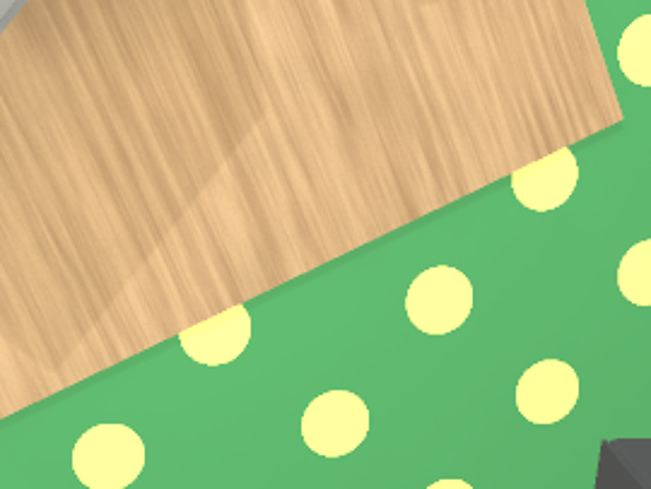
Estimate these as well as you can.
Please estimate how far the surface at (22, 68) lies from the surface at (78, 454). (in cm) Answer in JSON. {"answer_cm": 11}
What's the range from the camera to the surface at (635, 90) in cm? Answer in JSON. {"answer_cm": 26}
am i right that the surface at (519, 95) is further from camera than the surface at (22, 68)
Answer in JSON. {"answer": true}
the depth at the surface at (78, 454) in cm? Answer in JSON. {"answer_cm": 23}
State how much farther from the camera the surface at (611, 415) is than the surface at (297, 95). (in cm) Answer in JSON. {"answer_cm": 6}
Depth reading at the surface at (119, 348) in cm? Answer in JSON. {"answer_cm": 23}
